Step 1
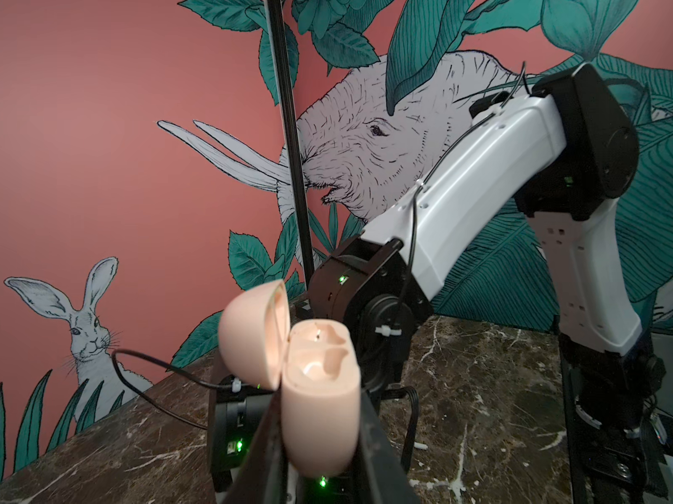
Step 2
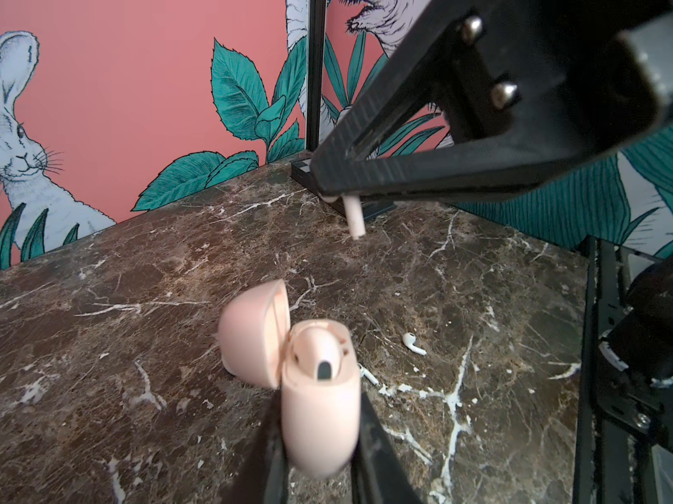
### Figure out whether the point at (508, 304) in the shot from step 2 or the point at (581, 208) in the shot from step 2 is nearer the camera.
point at (508, 304) in the shot from step 2

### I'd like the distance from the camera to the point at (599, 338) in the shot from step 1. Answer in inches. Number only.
14.4

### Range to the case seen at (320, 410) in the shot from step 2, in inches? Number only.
2.6

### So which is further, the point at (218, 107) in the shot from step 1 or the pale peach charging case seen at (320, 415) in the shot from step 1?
point at (218, 107) in the shot from step 1

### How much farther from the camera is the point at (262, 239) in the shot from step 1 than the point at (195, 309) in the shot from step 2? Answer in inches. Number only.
20.9

